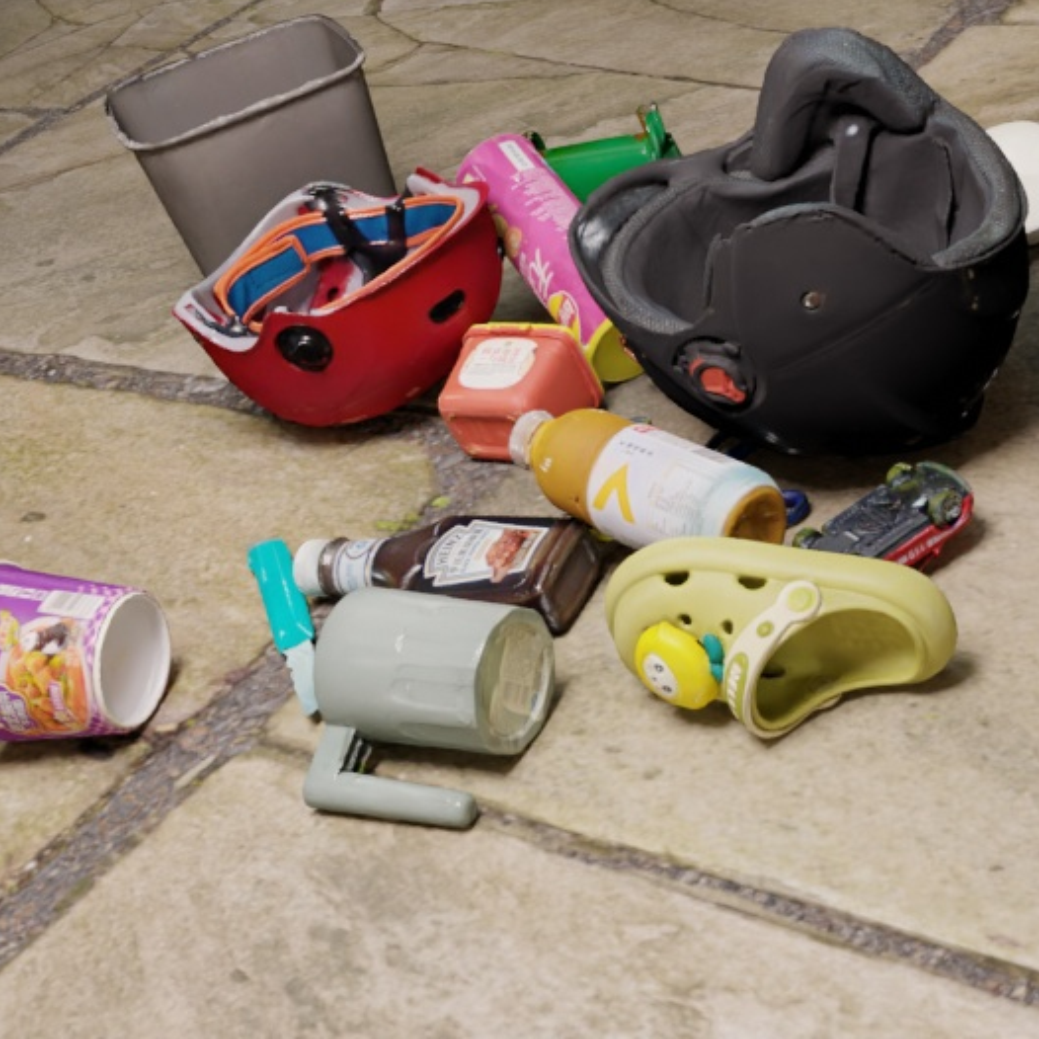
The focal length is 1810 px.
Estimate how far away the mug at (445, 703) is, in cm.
96.5
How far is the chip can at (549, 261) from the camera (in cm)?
131.6
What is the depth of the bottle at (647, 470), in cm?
103.4
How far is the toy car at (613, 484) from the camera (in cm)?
112.4
